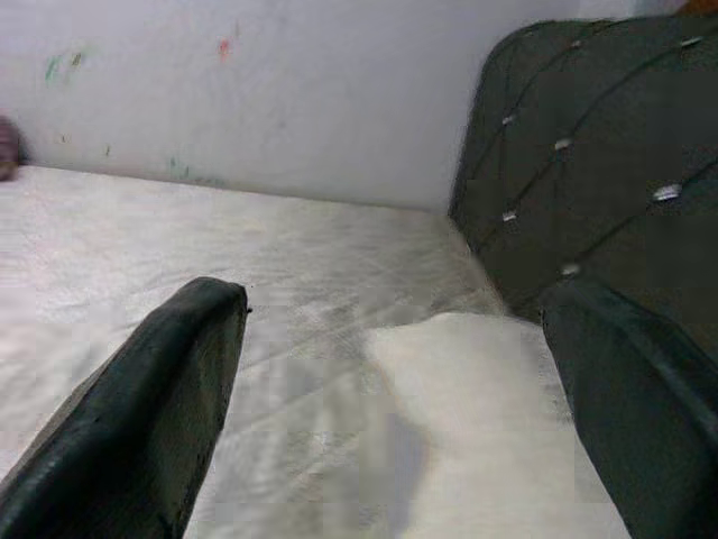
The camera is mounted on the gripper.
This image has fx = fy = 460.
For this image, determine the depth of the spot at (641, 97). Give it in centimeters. Roughly 61.3 cm.
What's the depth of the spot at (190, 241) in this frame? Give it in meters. Roughly 0.995 m from the viewpoint.
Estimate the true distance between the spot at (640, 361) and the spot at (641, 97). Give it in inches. The distance is about 26.7 in.
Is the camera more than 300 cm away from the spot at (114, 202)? no
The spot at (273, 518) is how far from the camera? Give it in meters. Estimated at 0.485 m.
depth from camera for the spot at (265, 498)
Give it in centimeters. It's 50.2 cm away.
